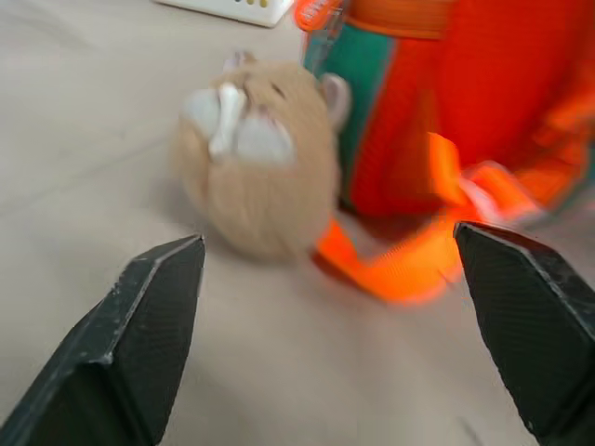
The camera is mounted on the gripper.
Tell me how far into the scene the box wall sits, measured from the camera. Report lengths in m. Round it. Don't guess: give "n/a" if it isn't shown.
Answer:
n/a
